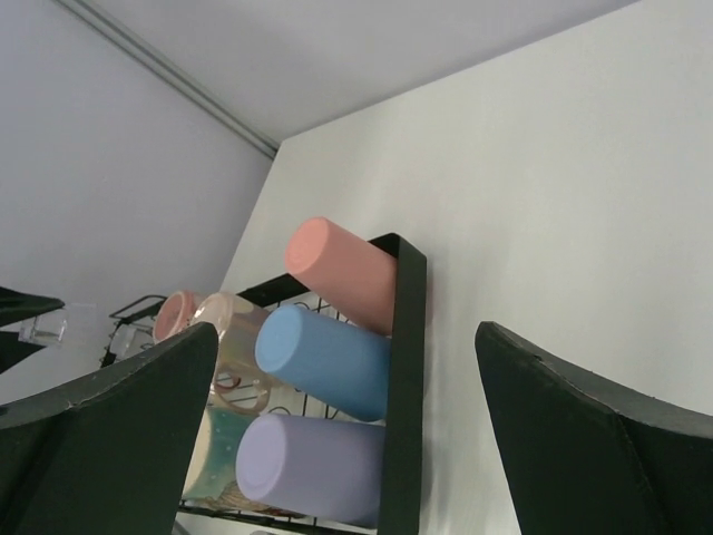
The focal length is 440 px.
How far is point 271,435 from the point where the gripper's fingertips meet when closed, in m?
0.201

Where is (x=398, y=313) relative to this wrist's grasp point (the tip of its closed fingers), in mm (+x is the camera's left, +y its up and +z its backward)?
(-42, -19, -254)

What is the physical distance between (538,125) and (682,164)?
15.8 cm

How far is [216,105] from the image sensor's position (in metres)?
0.873

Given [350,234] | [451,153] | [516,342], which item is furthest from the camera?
[451,153]

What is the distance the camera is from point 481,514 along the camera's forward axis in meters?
0.343

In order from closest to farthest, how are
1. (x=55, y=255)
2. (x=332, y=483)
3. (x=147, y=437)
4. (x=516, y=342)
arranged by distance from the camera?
1. (x=147, y=437)
2. (x=516, y=342)
3. (x=332, y=483)
4. (x=55, y=255)

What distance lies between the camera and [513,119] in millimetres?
507

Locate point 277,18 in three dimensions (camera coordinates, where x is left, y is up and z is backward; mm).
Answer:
(115, 372, -637)

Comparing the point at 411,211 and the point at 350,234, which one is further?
the point at 411,211

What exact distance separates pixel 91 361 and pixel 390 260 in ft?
1.958

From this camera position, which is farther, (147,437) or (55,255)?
(55,255)

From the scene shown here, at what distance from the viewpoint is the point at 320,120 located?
0.839m

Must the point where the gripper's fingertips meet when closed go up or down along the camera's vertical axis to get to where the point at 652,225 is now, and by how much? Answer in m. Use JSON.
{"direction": "up", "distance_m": 0.057}

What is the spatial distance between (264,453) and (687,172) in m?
0.398

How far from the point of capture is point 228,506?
0.375m

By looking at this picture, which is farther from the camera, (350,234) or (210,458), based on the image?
(350,234)

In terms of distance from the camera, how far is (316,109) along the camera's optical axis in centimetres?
80.9

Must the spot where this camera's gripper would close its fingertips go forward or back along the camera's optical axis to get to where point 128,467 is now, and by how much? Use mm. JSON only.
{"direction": "back", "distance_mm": 58}

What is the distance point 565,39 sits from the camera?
1.662 feet

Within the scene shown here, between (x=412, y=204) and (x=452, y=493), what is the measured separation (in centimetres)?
33.6

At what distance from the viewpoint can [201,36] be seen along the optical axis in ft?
2.358

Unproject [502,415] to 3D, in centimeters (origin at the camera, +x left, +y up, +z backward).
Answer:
(-4.2, -4.2, -12.5)

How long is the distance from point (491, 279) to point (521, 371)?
334 millimetres

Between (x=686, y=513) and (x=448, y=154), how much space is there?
0.534 metres

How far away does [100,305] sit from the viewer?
74.9 cm

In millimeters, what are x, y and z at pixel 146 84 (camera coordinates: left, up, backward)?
(389, 346, -801)
